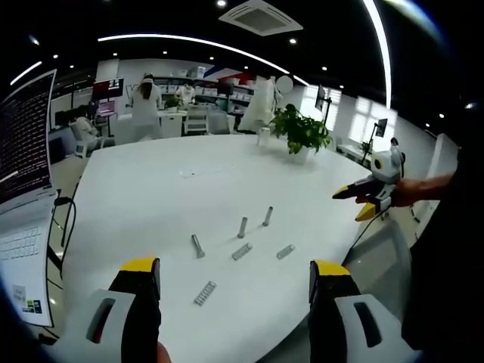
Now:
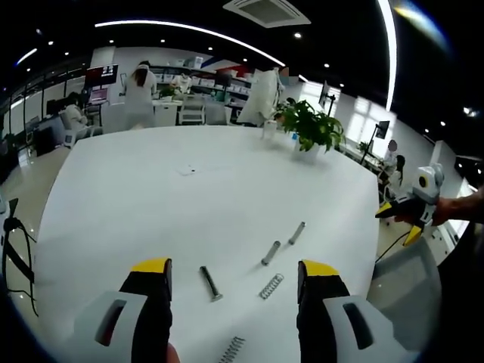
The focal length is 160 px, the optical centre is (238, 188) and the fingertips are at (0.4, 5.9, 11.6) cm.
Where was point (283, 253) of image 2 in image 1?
[256, 231]
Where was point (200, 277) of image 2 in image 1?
[191, 242]
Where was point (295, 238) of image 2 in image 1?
[268, 221]
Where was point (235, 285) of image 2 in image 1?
[215, 249]
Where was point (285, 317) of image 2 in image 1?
[250, 274]
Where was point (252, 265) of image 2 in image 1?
[230, 237]
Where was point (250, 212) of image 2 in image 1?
[235, 202]
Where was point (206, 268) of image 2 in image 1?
[195, 235]
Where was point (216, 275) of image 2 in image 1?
[202, 241]
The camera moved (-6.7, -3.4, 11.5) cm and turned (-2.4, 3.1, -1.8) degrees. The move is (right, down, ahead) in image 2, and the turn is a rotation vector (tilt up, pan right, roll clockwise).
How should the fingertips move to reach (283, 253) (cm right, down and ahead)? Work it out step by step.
Same point in image 1: (256, 231)
Lens distortion: too large to triangulate
Depth ≈ 28.8 cm
Right of the camera ≈ 8.9 cm
Down from the camera ≈ 12.8 cm
Offset = (right, down, depth) − fingertips = (8.9, 12.8, 28.8) − (0.4, 5.9, 11.6) = (8.5, 6.9, 17.2) cm
Between the fingers? no
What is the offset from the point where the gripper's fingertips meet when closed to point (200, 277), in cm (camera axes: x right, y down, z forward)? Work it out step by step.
Same point in image 1: (191, 242)
Lens distortion: too large to triangulate
Depth ≈ 21.6 cm
Right of the camera ≈ -5.7 cm
Down from the camera ≈ 13.6 cm
Offset = (right, down, depth) − fingertips = (-5.7, 13.6, 21.6) − (0.4, 5.9, 11.6) = (-6.1, 7.7, 10.0) cm
Between the fingers? no
